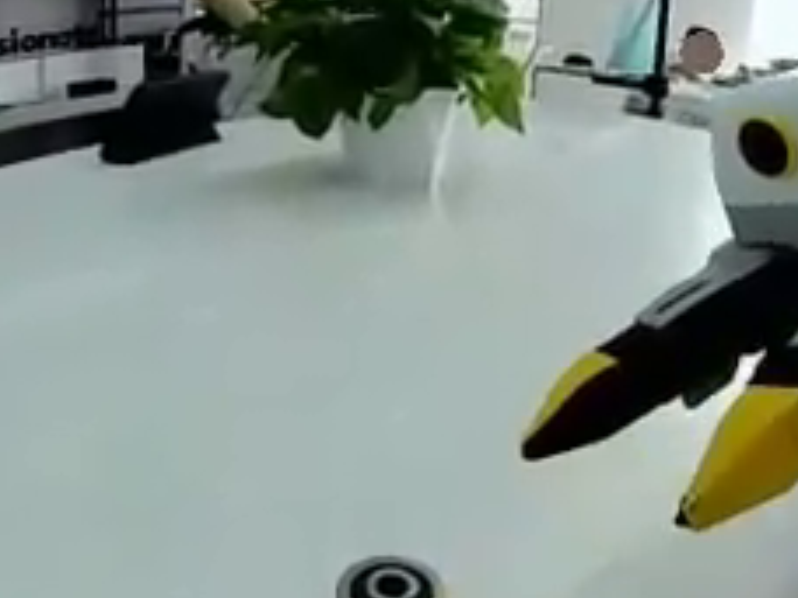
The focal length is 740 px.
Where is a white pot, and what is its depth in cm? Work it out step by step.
Pixel: (400, 159)
Endpoints: (344, 141), (446, 141)
Size in the image = 446 − 344 = 102 px
Actual size ≈ 12.8 cm
Distance = focal length × actual size ÷ size in the image = 740 × 12.8 ÷ 102 = 92.9 cm
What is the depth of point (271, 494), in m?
0.35
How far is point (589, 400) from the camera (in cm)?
25.5
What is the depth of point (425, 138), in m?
0.89
